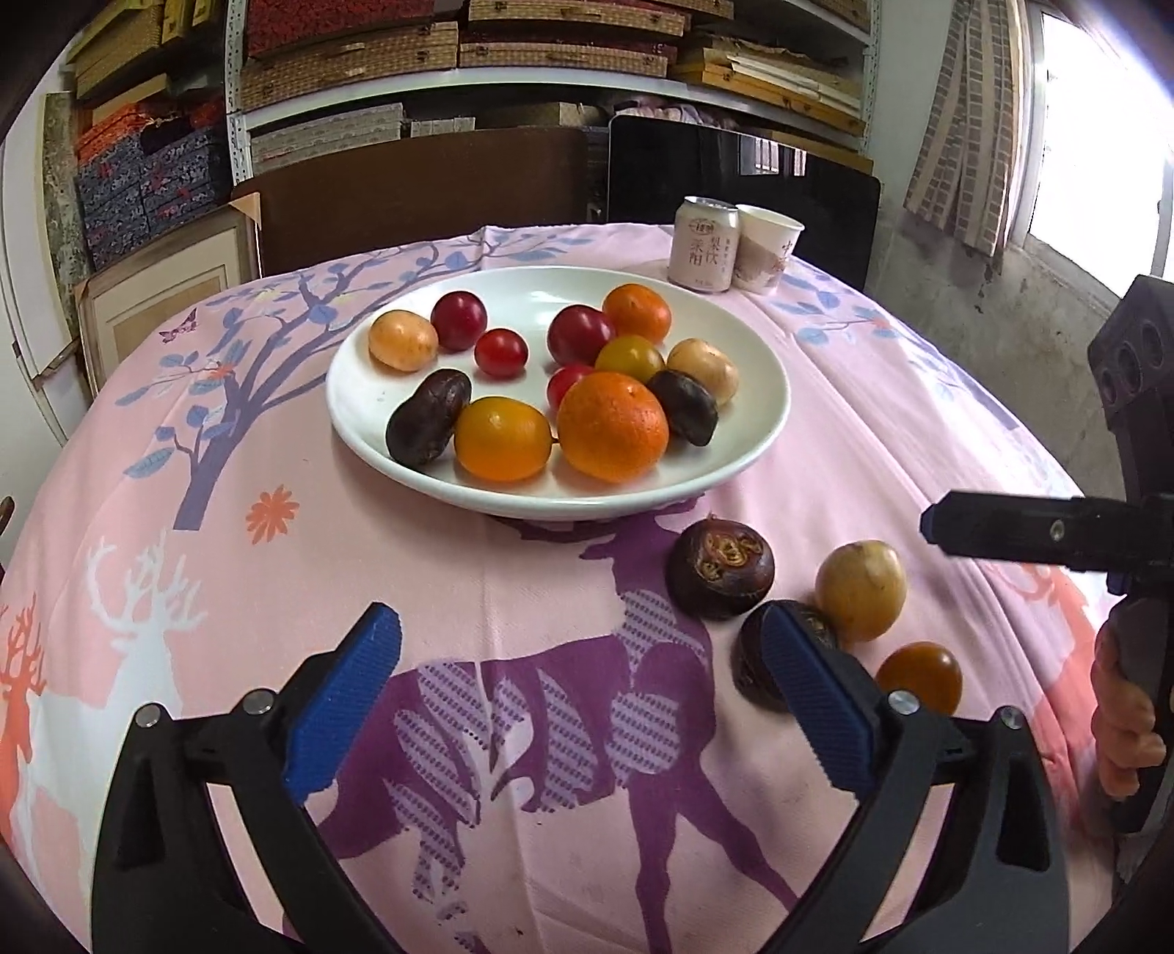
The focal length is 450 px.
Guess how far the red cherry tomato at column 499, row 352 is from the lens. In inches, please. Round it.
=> 10 inches
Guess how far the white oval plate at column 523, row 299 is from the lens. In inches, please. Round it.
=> 13 inches
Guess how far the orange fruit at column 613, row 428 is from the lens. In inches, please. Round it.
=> 7 inches
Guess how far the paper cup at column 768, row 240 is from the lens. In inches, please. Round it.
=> 14 inches
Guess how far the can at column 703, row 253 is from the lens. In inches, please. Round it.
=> 15 inches
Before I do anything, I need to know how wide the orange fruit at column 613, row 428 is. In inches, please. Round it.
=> 2 inches
